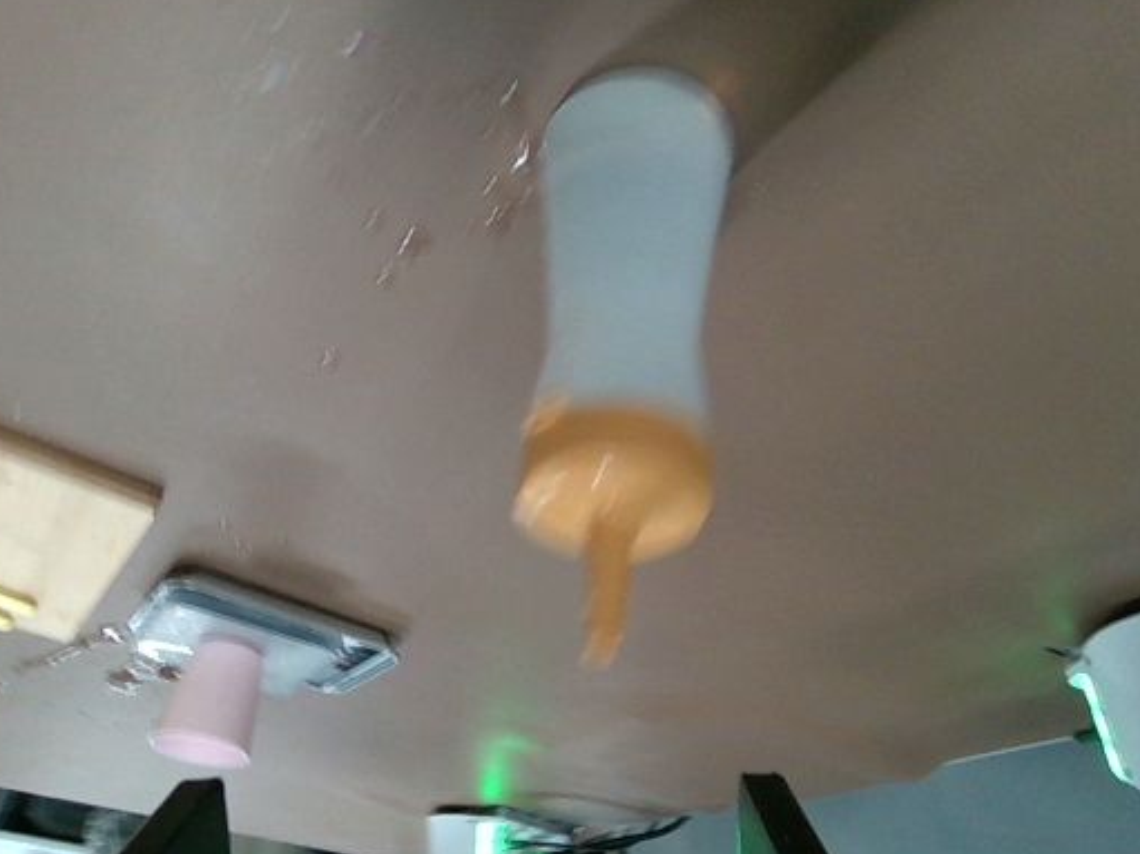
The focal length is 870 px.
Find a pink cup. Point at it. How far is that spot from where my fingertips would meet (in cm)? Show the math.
Where the fingertips would meet: pixel (486, 785), depth ~ 16.4 cm
Pink cup: pixel (208, 723), depth ~ 64.8 cm
Forward = object depth - fingertip depth = 64.8 - 16.4 = 48.4 cm
Right of the fingertips ~ -24.1 cm
Down from the fingertips ~ 13.0 cm
Total distance = sqrt(forward**2 + right**2 + down**2) = sqrt(48.4**2 + (-24.1)**2 + 13.0**2) = 55.6 cm
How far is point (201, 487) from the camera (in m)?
0.574
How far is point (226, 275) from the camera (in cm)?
40.4
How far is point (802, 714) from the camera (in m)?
0.834
